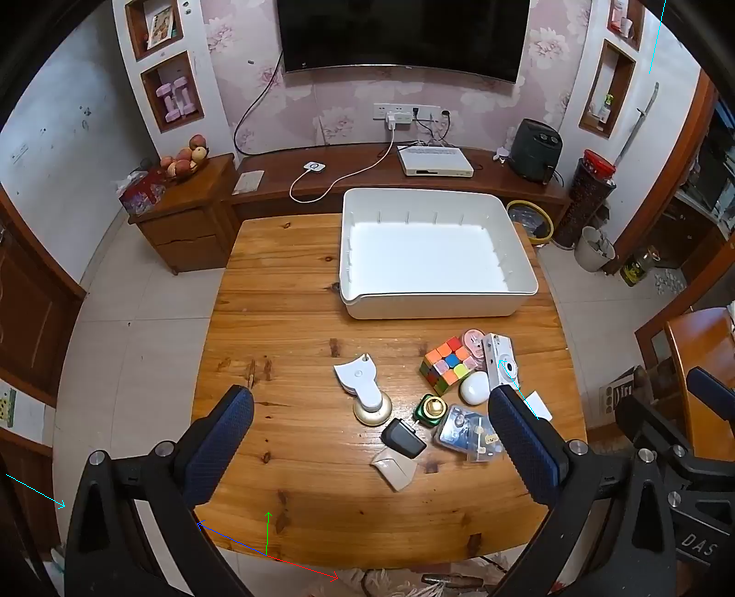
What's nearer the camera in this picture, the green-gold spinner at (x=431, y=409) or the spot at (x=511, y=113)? The green-gold spinner at (x=431, y=409) is closer.
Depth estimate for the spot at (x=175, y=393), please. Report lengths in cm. The depth is 95.2 centimeters.
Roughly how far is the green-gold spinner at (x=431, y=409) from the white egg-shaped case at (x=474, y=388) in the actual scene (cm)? I'd say 7.8 centimeters.
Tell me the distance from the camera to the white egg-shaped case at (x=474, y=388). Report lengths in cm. It's about 35.4 centimeters away.
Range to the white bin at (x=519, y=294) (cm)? Depth: 36.4 centimeters.
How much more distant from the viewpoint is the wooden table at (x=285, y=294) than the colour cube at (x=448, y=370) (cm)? Around 11.7 centimeters, I think.
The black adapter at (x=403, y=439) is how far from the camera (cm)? The depth is 32.2 centimeters.
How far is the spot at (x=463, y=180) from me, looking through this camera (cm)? The spot at (x=463, y=180) sits about 107.7 centimeters away.
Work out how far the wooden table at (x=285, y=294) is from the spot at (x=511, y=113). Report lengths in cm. Around 140.9 centimeters, point to point.
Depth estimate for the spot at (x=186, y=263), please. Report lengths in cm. About 120.9 centimeters.
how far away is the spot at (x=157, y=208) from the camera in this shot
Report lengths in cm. About 88.7 centimeters from the camera.
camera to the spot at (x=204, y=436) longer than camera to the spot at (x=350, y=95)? Nope
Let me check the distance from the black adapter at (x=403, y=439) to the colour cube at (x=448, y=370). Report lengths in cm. The distance is about 10.3 centimeters.
